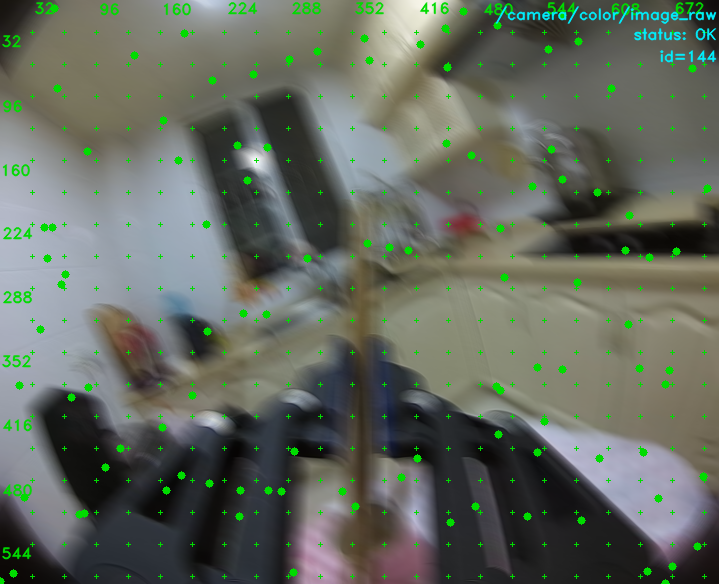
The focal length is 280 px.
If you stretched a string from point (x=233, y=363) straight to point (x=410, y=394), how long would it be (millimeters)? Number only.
1137

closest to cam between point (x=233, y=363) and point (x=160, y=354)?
point (x=233, y=363)

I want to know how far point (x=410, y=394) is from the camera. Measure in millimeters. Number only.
89

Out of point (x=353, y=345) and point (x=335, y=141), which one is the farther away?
point (x=335, y=141)

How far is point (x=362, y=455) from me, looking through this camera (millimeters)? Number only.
104

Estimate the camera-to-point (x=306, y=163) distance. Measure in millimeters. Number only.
1720

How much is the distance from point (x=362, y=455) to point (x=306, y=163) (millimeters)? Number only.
1854

